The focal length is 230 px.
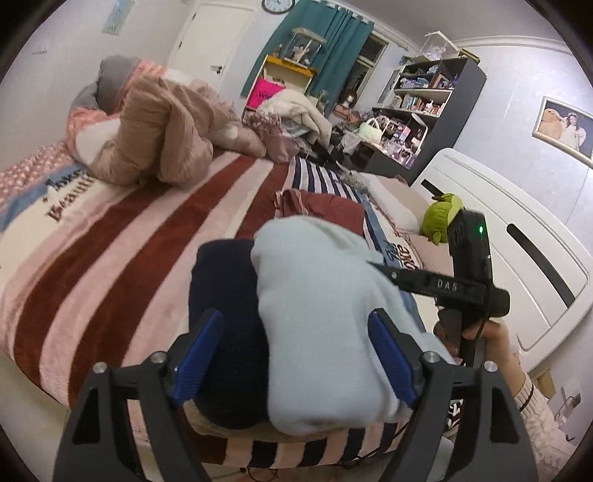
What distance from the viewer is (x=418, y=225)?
1.01 meters

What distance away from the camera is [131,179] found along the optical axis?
41.5 cm

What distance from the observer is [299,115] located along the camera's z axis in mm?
1591

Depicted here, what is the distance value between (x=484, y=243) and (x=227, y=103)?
104.4 centimetres

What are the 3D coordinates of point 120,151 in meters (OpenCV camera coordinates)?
(-0.373, -0.212, 0.344)

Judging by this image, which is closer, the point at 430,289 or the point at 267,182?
the point at 430,289

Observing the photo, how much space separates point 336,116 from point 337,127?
0.27 metres

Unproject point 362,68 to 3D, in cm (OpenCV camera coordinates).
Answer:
(91.5, -246.6, 223.8)

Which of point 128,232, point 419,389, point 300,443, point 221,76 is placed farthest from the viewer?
point 221,76

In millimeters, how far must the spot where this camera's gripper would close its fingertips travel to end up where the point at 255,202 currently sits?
564

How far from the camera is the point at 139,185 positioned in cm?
45.7

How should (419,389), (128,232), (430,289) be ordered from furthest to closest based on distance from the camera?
(128,232), (430,289), (419,389)

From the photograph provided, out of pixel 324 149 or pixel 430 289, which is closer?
pixel 430 289

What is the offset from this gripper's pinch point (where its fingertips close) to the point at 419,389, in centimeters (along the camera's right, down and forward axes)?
(4.4, 1.5, -7.0)

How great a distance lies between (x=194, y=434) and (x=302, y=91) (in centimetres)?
302.5

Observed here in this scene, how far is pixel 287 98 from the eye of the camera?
5.109 ft

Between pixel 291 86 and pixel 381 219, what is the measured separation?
224.8 cm

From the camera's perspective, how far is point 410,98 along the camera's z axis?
1754mm

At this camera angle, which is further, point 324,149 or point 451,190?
point 324,149

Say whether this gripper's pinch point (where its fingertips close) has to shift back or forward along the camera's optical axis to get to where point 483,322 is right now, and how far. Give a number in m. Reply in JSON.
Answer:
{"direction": "forward", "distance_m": 0.039}

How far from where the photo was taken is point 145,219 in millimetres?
391

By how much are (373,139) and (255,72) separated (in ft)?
5.64

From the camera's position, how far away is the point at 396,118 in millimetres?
2038

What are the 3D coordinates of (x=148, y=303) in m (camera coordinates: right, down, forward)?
(-0.212, 0.077, 0.274)

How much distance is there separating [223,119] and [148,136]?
0.44 meters

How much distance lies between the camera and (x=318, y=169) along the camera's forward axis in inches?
51.73

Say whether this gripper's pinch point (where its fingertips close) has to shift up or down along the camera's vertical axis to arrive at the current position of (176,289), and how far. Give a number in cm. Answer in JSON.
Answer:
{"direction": "down", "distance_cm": 2.7}
